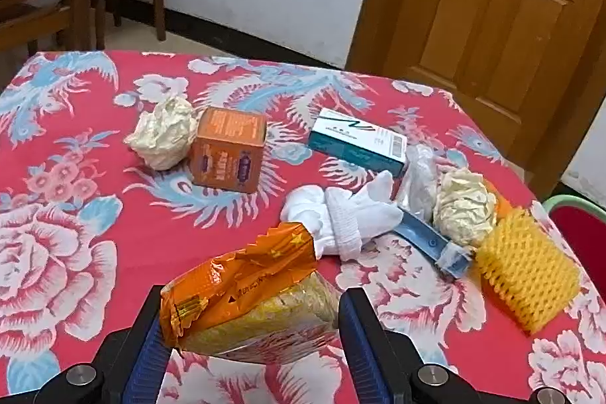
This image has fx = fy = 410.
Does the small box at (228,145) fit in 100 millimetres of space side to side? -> Yes
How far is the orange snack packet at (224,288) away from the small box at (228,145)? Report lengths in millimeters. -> 191
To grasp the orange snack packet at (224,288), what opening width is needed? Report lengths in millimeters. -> 16
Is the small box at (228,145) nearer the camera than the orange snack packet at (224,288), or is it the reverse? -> orange snack packet
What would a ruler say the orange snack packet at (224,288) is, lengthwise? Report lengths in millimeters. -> 45
